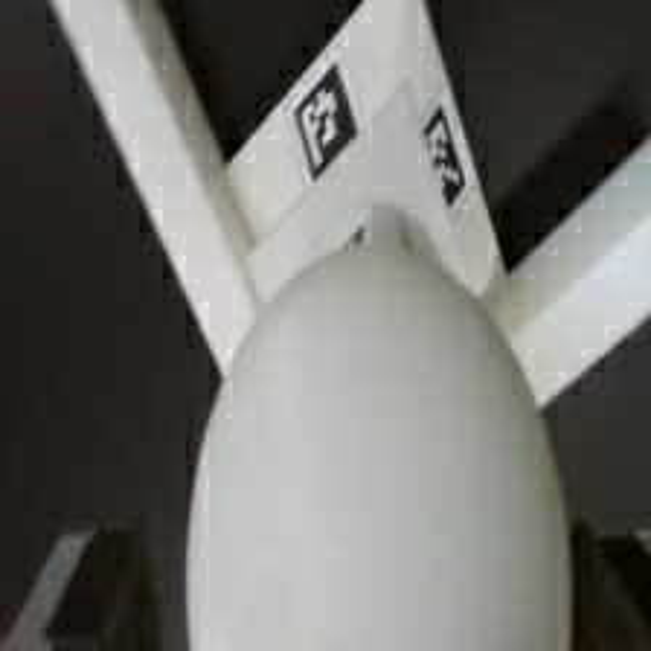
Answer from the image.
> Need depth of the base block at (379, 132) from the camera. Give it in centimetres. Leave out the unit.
12.6
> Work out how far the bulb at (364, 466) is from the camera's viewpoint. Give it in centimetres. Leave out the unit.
5.7
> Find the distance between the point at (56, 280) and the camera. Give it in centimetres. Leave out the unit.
20.8
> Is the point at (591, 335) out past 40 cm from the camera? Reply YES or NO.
NO.
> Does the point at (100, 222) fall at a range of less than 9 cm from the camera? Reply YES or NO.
NO.
